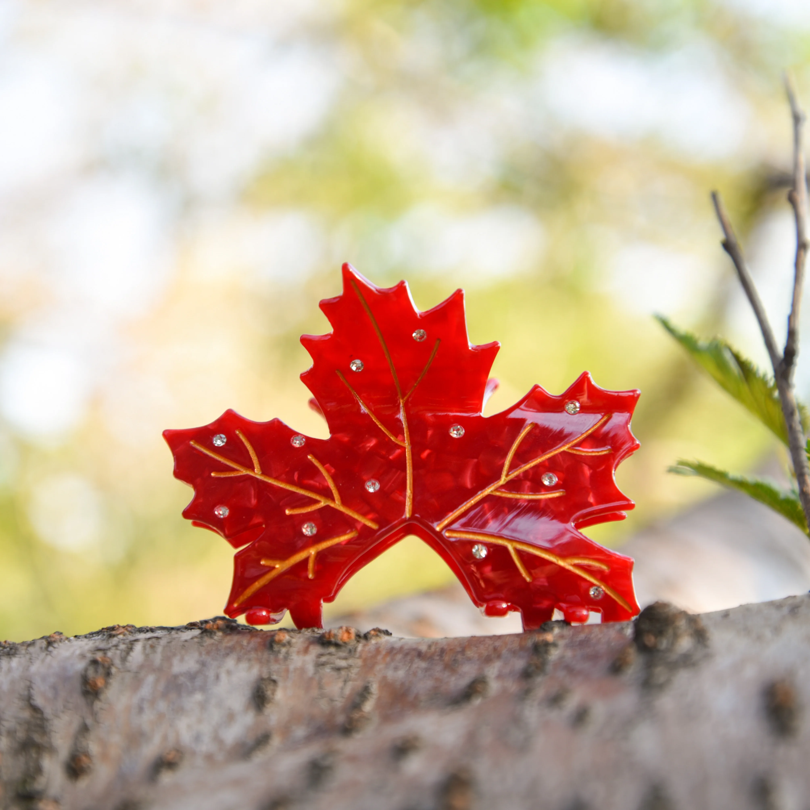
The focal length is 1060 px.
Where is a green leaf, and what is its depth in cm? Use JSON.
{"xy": [750, 489], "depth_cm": 18.3}
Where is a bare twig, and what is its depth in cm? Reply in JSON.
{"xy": [745, 279], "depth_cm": 17.4}
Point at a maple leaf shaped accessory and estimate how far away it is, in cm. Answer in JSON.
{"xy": [416, 471], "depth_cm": 18.7}
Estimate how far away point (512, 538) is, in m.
0.18
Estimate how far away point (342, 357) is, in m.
0.18
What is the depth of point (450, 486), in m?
0.19
